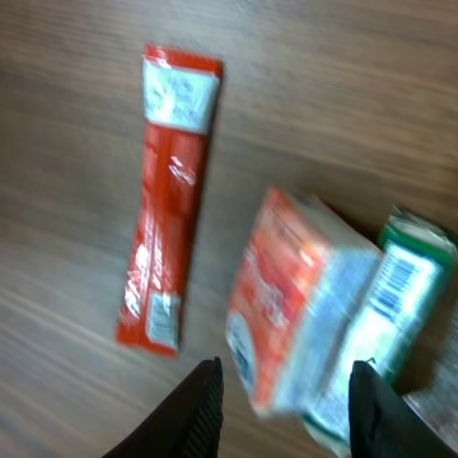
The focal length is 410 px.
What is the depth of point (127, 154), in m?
0.208
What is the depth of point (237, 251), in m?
0.201
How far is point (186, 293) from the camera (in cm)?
21.6
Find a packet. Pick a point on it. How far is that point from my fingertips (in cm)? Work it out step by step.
Where the fingertips would meet: pixel (283, 379), depth: about 9.5 cm
Packet: pixel (182, 74), depth: about 18.3 cm
Forward = object depth - fingertip depth = 18.3 - 9.5 = 8.8 cm
Right of the fingertips: about -4.5 cm
Down from the fingertips: about -10.3 cm
Total distance = sqrt(forward^2 + right^2 + down^2) = sqrt(8.8^2 + (-4.5)^2 + (-10.3)^2) = 14.3 cm
